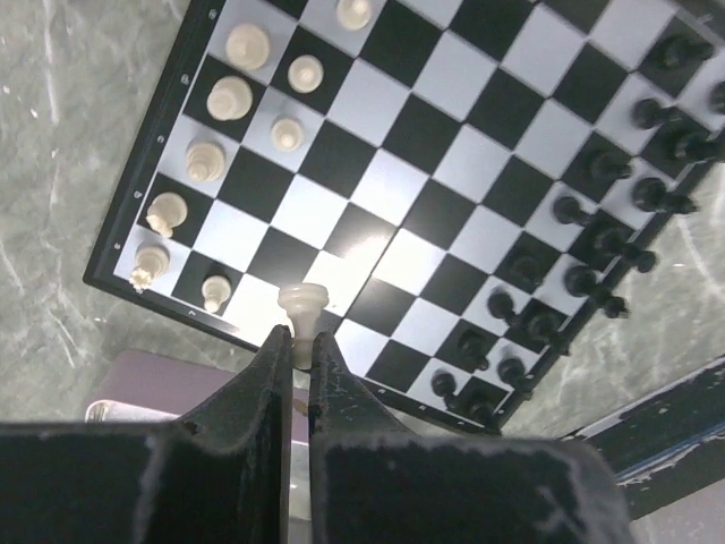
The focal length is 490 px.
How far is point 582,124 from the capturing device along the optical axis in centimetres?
26.5

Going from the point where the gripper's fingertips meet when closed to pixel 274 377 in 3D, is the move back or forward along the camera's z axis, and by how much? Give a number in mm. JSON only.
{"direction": "back", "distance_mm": 50}

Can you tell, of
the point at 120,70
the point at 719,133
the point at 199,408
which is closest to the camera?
the point at 199,408

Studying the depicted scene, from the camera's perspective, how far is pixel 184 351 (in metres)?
0.30

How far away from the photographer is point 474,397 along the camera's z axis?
0.33 meters

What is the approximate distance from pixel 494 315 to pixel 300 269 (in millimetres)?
119

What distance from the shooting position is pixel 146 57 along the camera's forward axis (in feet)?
0.77

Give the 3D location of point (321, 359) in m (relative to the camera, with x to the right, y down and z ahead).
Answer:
(-0.010, 0.020, 0.111)

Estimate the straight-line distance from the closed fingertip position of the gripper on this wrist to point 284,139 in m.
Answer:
0.13

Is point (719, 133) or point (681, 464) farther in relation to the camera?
point (681, 464)

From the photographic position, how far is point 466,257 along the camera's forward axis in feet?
0.94

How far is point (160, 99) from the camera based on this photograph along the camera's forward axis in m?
0.23

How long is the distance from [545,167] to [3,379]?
0.35 metres

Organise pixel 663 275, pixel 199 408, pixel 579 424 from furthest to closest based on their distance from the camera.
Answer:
pixel 579 424
pixel 663 275
pixel 199 408

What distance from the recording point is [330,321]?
0.29 metres

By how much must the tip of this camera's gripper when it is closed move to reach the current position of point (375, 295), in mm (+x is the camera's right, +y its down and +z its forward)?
(24, -5, 140)

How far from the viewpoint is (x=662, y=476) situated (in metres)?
0.40

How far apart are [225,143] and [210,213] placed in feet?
0.12

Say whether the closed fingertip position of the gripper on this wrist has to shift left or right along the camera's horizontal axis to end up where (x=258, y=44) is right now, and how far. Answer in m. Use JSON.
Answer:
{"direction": "left", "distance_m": 0.031}

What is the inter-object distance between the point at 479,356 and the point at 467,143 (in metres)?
0.13

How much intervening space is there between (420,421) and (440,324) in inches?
3.10

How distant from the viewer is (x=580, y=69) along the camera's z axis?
0.25 meters

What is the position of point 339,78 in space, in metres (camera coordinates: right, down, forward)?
(-0.012, -0.094, 0.238)

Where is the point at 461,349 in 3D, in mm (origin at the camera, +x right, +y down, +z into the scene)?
(61, 48, 307)

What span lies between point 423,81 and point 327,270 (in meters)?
0.11

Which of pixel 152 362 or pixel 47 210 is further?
pixel 152 362
